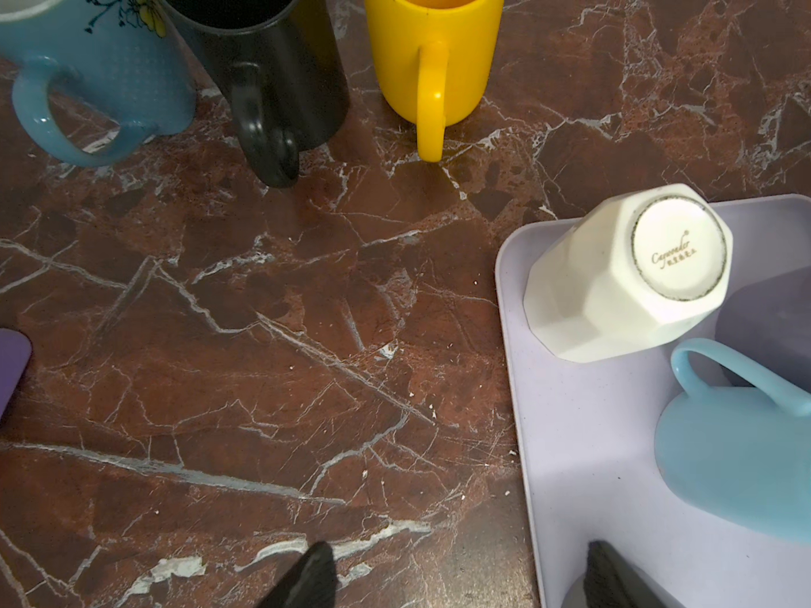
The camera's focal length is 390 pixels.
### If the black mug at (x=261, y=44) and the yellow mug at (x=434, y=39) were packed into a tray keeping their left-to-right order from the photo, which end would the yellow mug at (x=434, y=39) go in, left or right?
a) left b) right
b

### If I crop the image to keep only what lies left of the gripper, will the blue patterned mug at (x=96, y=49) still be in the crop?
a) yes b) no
a

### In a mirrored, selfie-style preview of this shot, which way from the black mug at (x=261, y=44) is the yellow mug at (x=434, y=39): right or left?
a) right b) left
b

